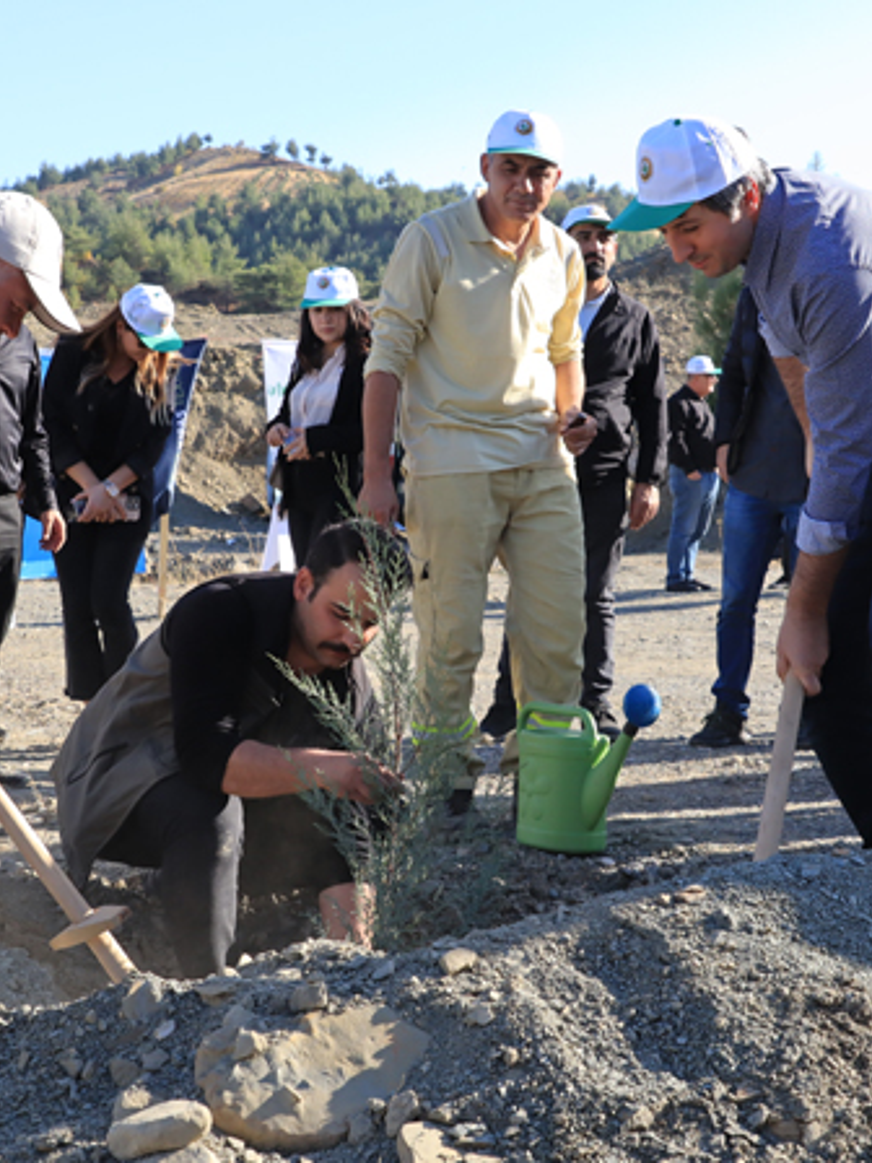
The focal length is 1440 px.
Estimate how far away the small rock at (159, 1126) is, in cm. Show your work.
Edge pixels: (106, 1141), (211, 1115)
Real size ≈ 15.4 cm
Size in the image = √((211 - 106)² + (1141 - 1115)²) = 108 px
Distance from the camera = focal length × real size / size in the image = 1440 × 15.4 / 108 = 205.3 cm
